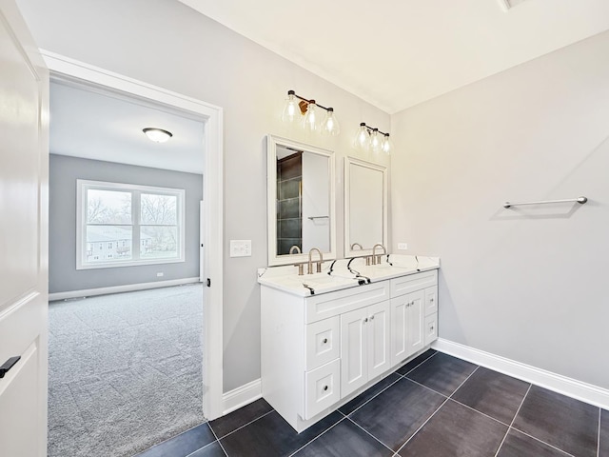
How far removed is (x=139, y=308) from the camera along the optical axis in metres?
4.19

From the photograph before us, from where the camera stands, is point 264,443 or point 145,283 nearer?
point 264,443

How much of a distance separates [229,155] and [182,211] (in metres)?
4.84

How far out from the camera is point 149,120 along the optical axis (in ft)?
11.1

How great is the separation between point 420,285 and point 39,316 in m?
2.60

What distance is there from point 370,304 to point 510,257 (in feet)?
4.41

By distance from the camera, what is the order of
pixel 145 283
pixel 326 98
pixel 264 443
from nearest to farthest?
pixel 264 443 < pixel 326 98 < pixel 145 283

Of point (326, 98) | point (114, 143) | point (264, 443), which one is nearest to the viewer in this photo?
point (264, 443)

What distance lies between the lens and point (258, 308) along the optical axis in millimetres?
1965

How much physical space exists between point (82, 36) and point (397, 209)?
289 centimetres

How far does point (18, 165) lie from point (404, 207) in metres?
2.97

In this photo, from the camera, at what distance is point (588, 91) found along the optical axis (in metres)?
1.93

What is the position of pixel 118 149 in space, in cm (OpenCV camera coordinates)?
(-316, -133, 451)

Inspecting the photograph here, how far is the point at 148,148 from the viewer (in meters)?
4.48

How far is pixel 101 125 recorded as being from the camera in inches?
138

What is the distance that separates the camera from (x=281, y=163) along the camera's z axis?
211cm

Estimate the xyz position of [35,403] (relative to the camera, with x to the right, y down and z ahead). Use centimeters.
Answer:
(-110, 71, 108)

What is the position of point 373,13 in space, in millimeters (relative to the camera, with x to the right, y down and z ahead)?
(458, -1425, 1763)

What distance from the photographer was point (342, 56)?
2189mm

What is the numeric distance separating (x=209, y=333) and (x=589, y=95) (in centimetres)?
317

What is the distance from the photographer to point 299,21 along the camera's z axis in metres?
1.83

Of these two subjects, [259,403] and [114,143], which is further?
[114,143]

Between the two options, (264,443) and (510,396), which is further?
(510,396)
